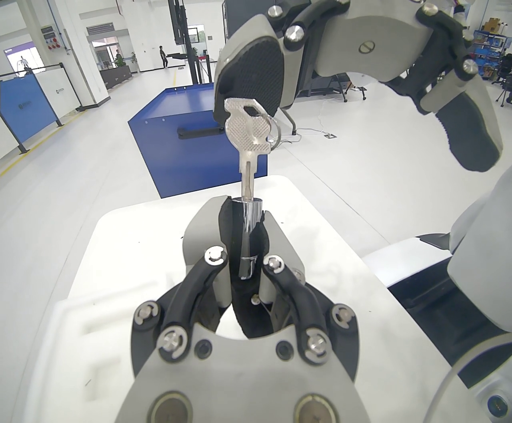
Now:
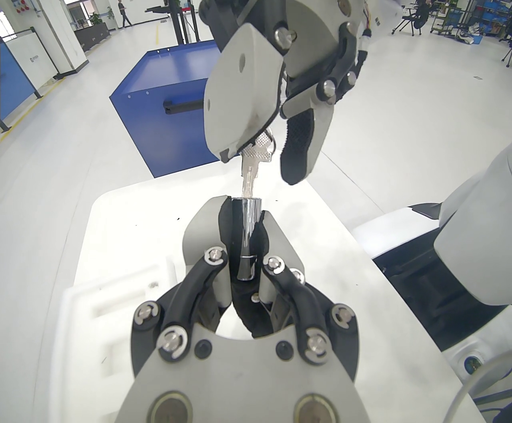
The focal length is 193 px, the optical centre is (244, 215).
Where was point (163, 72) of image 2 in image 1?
[178, 105]
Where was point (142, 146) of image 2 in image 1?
[153, 168]
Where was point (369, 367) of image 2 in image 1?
[387, 405]
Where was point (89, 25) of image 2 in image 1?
[114, 66]
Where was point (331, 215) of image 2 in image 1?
[338, 238]
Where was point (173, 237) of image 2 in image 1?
[175, 255]
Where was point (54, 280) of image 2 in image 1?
[48, 301]
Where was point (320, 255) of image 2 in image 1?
[328, 279]
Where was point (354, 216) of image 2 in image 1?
[360, 248]
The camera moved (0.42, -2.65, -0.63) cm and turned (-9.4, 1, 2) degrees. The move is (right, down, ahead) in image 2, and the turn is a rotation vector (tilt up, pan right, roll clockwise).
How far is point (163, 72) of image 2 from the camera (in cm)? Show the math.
Match in image 1: (178, 105)
Lens distortion: too large to triangulate
Depth: about 65.4 cm
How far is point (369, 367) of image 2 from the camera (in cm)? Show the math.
Match in image 1: (387, 405)
Lens distortion: too large to triangulate
Depth: about 26.2 cm
